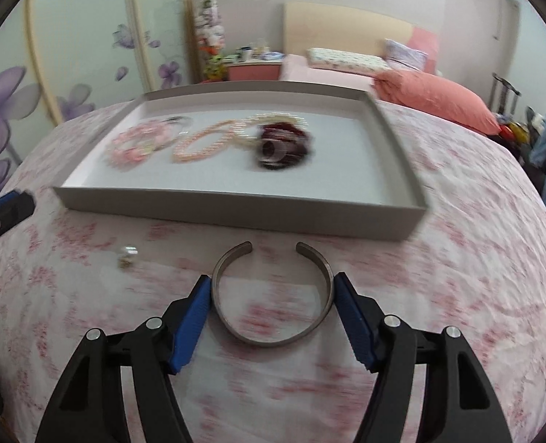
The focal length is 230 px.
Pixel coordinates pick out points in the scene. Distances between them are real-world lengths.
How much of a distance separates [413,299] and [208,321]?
12.3 cm

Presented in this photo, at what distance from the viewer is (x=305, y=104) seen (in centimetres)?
25.6

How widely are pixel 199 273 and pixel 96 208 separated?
12.1 centimetres

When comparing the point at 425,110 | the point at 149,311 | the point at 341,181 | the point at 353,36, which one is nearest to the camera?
the point at 149,311

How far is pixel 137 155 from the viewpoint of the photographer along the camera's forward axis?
7.66 inches

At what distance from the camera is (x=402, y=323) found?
0.227ft

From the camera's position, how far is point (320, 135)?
219mm

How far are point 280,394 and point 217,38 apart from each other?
222.9 cm

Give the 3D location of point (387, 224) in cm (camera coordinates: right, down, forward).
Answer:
(7.0, 0.2, 12.6)

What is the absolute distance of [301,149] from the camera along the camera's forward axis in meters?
0.183

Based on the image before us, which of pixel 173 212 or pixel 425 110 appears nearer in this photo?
pixel 173 212

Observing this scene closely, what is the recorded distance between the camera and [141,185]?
0.178m

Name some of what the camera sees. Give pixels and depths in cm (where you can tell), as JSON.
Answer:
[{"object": "shallow grey tray", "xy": [237, 212], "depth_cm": 13.3}, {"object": "small earring", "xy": [127, 255], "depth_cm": 12.7}, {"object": "metal cuff bangle", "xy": [274, 339]}]

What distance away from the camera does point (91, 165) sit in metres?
0.195

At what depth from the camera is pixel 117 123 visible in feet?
0.746

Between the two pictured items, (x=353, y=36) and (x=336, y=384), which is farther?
(x=353, y=36)

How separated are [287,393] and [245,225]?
0.103m

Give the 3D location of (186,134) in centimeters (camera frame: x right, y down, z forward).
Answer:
(-9.7, -9.7, 22.7)
